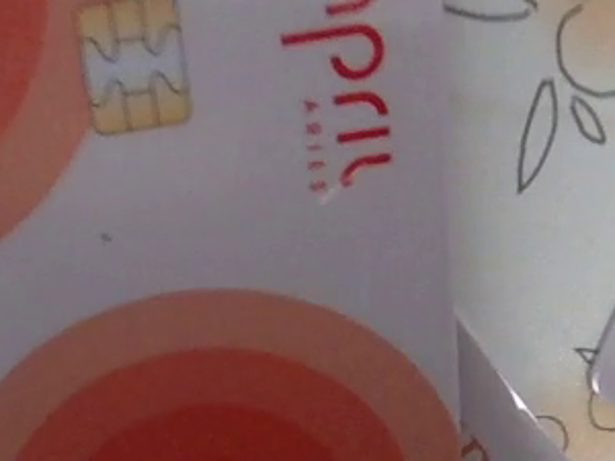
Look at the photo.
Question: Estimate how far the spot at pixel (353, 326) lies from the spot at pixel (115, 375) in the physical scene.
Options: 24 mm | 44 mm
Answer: 24 mm

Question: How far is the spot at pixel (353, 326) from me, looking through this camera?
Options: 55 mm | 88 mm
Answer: 88 mm

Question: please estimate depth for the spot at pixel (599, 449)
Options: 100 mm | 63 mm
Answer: 100 mm

